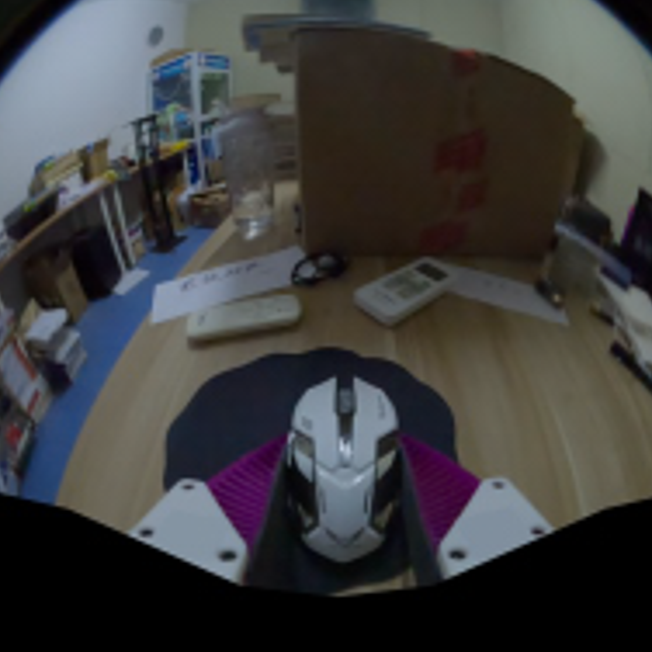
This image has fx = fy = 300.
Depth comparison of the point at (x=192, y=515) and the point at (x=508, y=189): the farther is the point at (x=508, y=189).
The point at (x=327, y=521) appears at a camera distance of 123 mm.
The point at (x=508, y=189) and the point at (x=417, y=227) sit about 149 mm from each other.
